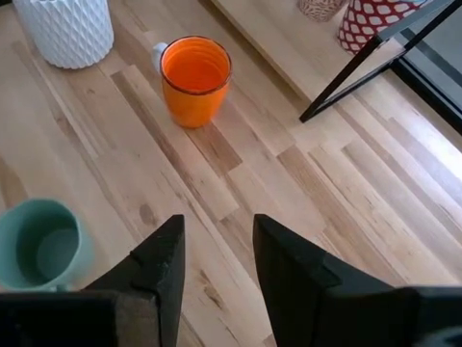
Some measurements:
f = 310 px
1. Moving the center of a region of interest from the green mug near x=33, y=245 over to the orange mug near x=195, y=79, is the horizontal move to the left or right?
Right
2. Which side should I shove the white patterned pen holder near x=64, y=28 from, right or left, so it slides out of the frame across the closer side edge?
Right
3. To tow the green mug near x=33, y=245 over to the orange mug near x=195, y=79, which way should the robot drag it, left or right?
Right
